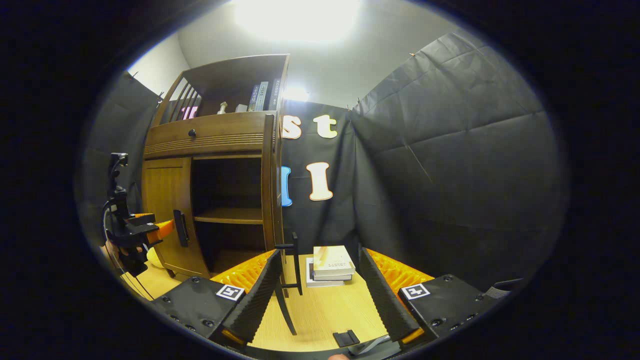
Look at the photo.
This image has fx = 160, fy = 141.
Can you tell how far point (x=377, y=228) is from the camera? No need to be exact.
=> around 0.93m
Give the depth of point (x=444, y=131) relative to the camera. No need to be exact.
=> around 0.48m
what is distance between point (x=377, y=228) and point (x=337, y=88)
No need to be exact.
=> around 1.50m
